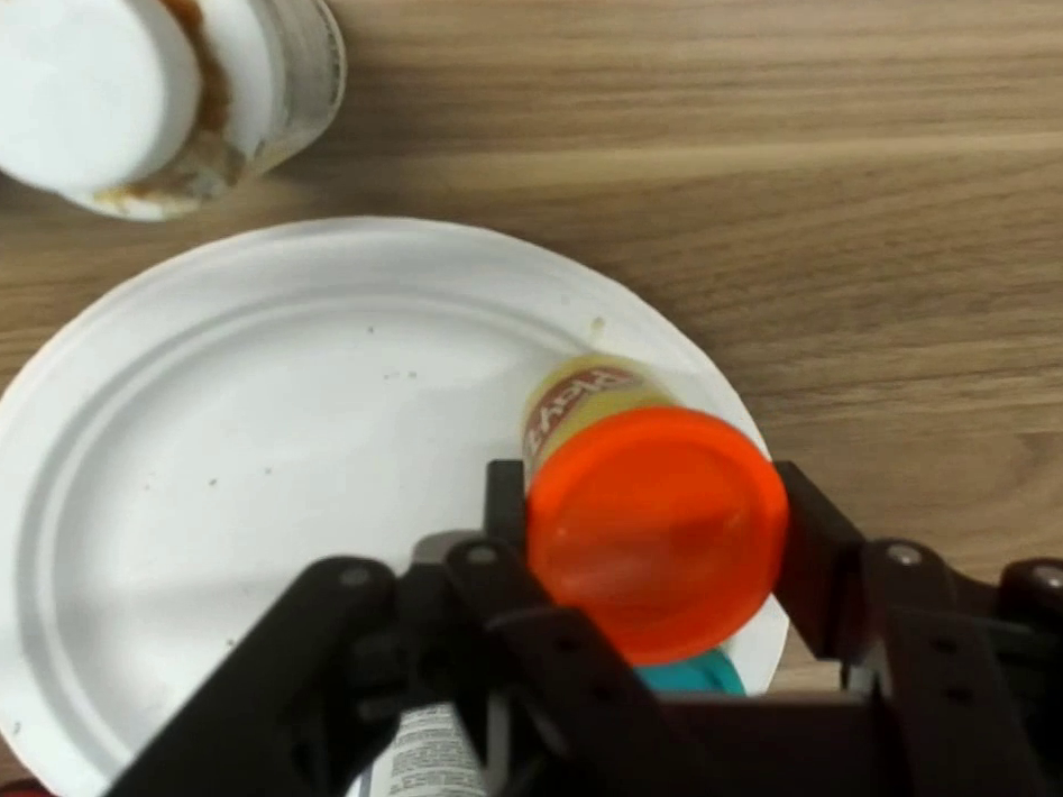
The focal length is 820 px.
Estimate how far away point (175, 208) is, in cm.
12.2
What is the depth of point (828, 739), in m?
0.09
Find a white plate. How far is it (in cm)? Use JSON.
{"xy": [251, 424], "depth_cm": 21.4}
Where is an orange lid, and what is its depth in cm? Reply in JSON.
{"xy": [656, 492], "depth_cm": 15.1}
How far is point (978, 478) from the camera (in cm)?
23.1
